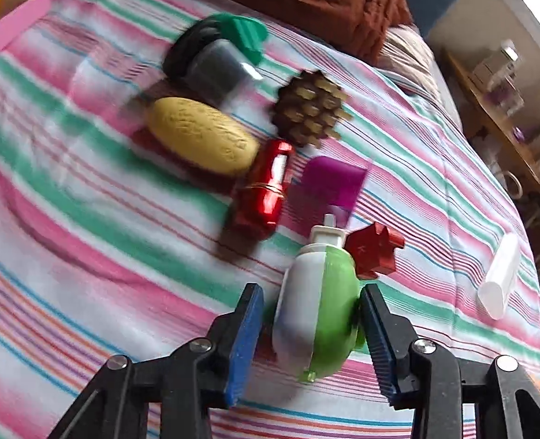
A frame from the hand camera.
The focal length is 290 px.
Looking at this photo, what's the depth of the green-and-white toy at (318, 308)? Answer in a sentence.
The green-and-white toy at (318, 308) sits 0.111 m from the camera.
Give me the depth of pixel (522, 232). Answer in a sentence.
The camera is separated from pixel (522, 232) by 0.408 m.
Relative to the camera, is pixel (140, 281) nearer than pixel (414, 319)?
Yes.
Estimate depth: pixel (432, 252). Answer in a sentence.
Relative to the camera, pixel (432, 252) sits at a depth of 0.245 m.
For this photo, is pixel (119, 180) or pixel (304, 188) closer to the camera? Answer in a sentence.
Of the two, pixel (119, 180) and pixel (304, 188), the one nearest the camera is pixel (119, 180).
